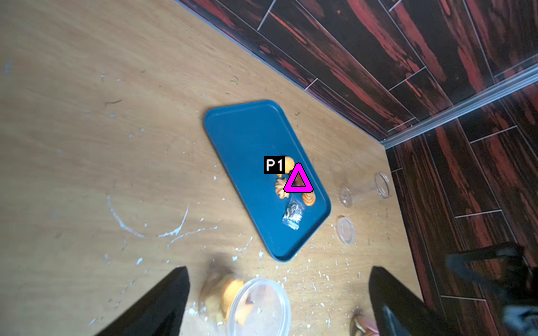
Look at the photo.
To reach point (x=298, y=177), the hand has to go right.
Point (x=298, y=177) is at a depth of 43.6 cm.
